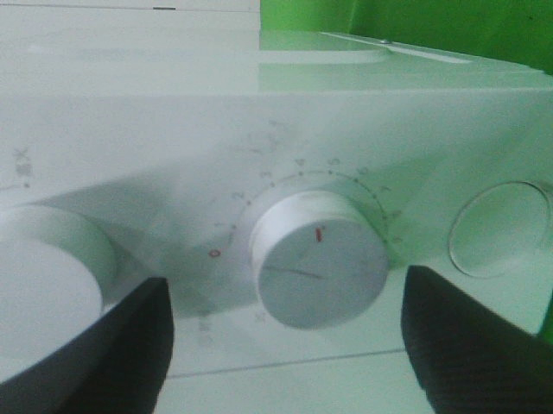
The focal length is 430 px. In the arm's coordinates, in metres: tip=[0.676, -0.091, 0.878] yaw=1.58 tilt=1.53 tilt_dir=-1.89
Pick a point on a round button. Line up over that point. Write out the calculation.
Round button: pixel (500, 228)
Where the gripper would land: (294, 303)
Gap right in the picture ≈ -0.006 m (measured parallel to the ground, though from here the point appears right of the landing spot)
Gap up in the picture ≈ 0.021 m
Picture right, in the arm's axes = (cos(yaw), sin(yaw)) = (cos(1.58), sin(1.58)) = (-0.009, 1.000)
Picture up, in the arm's axes = (-sin(yaw), cos(yaw)) = (-1.000, -0.009)
Move = gap right × picture right + gap up × picture up = -0.006 × (-0.009, 1.000) + 0.021 × (-1.000, -0.009) = (-0.021, -0.006) m
New position = tip + move = (0.676, -0.091) + (-0.021, -0.006) = (0.655, -0.097) m
Length of the move = √((-0.021)² + (-0.006)²) = 0.022 m
Lined up before moving (within 0.02 m)? 0.022 ≥ 0.02, so no
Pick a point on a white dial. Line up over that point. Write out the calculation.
White dial: pixel (319, 260)
Where the gripper would land: (294, 303)
Gap right in the picture ≈ 0.010 m
Gap up in the picture ≈ 0.015 m
Picture right, in the arm's axes = (cos(yaw), sin(yaw)) = (cos(1.58), sin(1.58)) = (-0.009, 1.000)
Picture up, in the arm's axes = (-sin(yaw), cos(yaw)) = (-1.000, -0.009)
Move = gap right × picture right + gap up × picture up = 0.010 × (-0.009, 1.000) + 0.015 × (-1.000, -0.009) = (-0.015, 0.010) m
New position = tip + move = (0.676, -0.091) + (-0.015, 0.010) = (0.661, -0.081) m
Length of the move = √((-0.015)² + 0.010²) = 0.018 m
Lined up before moving (within 0.02 m)? 0.018 < 0.02, so yes
